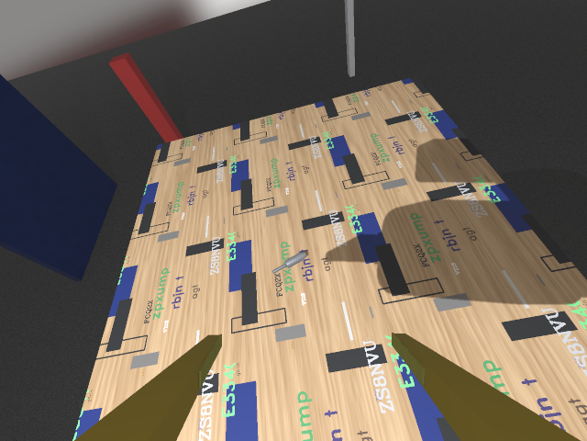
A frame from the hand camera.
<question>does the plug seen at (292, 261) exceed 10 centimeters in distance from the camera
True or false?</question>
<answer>True.</answer>
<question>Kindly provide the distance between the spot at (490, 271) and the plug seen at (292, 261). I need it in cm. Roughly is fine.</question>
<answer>20 centimeters or so.</answer>
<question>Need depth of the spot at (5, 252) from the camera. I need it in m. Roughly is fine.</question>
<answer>Looks like 1.79 meters.</answer>
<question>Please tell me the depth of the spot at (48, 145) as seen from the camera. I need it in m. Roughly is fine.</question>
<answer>Depth: 1.49 meters.</answer>
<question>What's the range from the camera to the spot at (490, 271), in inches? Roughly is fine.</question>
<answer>Close to 11 inches.</answer>
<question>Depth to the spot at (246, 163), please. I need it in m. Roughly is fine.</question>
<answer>0.44 meters from the camera.</answer>
